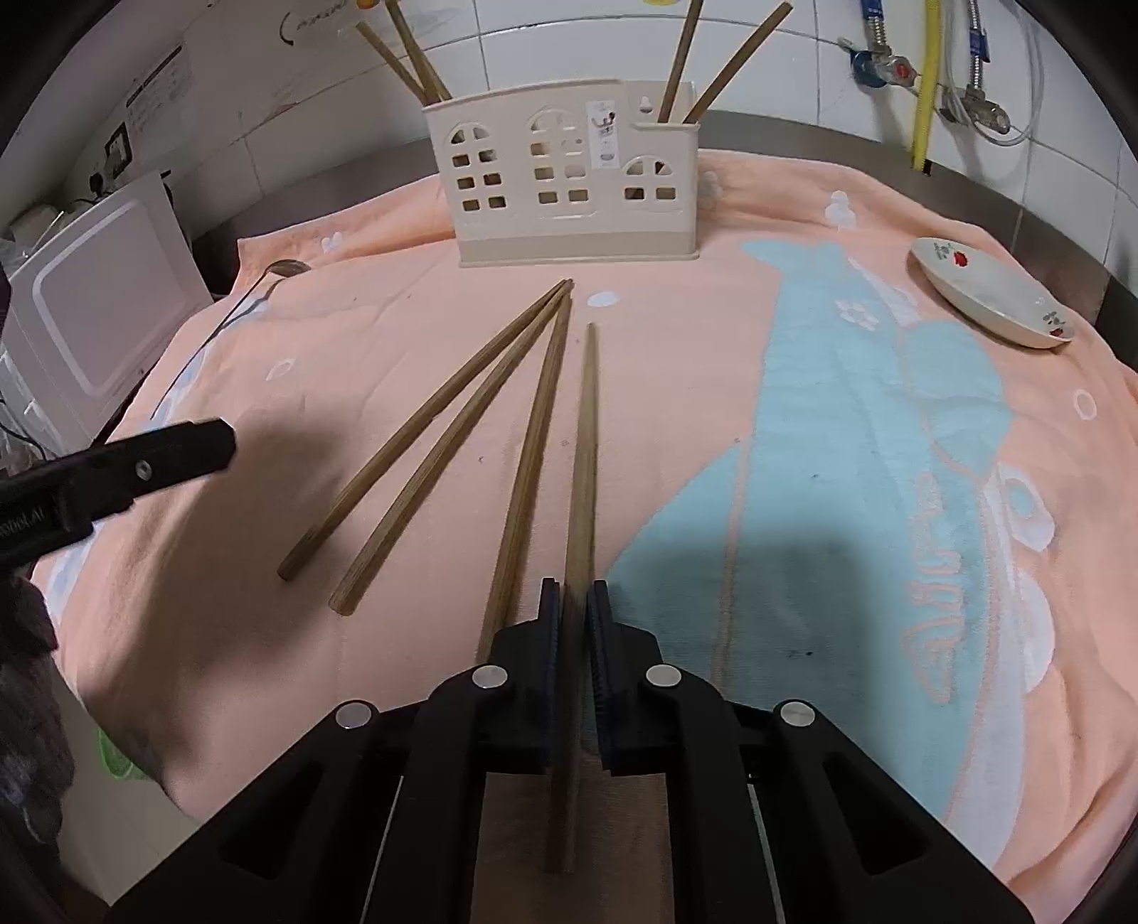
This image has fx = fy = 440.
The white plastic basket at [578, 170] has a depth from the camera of 24.5 cm.
